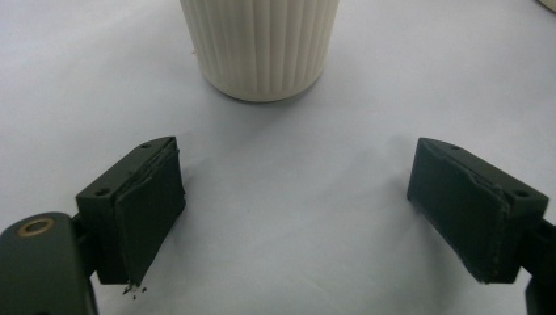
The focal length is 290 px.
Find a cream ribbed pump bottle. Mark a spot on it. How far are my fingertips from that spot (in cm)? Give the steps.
Where the fingertips would meet: pixel (303, 162), depth ≈ 11.2 cm
Cream ribbed pump bottle: pixel (258, 45), depth ≈ 9.2 cm
Forward = object depth − fingertip depth = 9.2 − 11.2 = -2.0 cm
Right of the fingertips ≈ -1.6 cm
Down from the fingertips ≈ -3.8 cm
Total distance = √(forward² + right² + down²) = √((-2.0)² + (-1.6)² + (-3.8)²) = 4.6 cm
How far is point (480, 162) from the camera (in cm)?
7.3
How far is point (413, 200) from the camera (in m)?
0.098
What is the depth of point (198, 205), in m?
0.101
